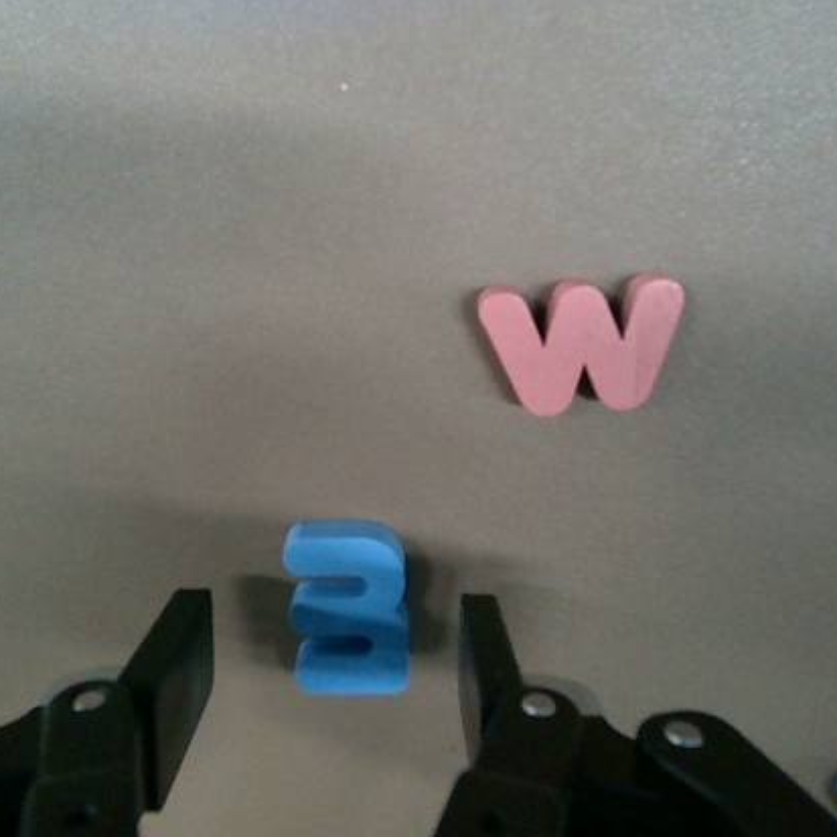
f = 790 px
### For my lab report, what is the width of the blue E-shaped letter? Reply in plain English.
0.023 meters

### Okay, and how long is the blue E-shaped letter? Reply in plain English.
Roughly 0.037 meters at its longest.

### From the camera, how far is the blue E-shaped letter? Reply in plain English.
Roughly 0.154 meters.

